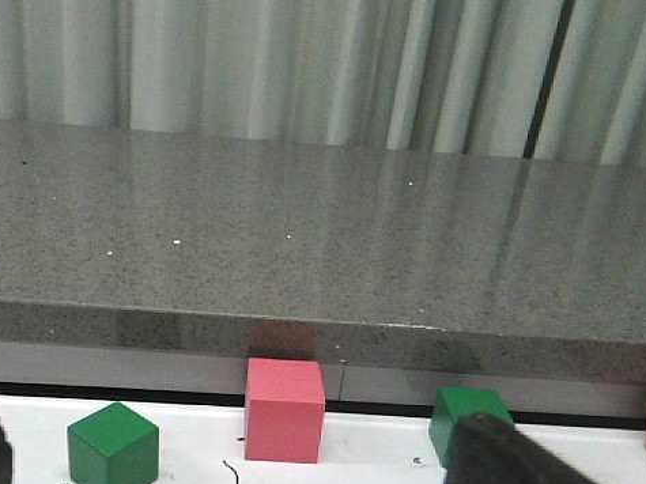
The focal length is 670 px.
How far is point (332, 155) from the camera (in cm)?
106.0
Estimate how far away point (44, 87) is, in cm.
112.5
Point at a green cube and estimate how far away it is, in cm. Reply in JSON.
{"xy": [112, 442], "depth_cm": 47.3}
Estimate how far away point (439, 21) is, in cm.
107.7
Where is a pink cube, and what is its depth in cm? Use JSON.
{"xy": [284, 407], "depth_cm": 51.4}
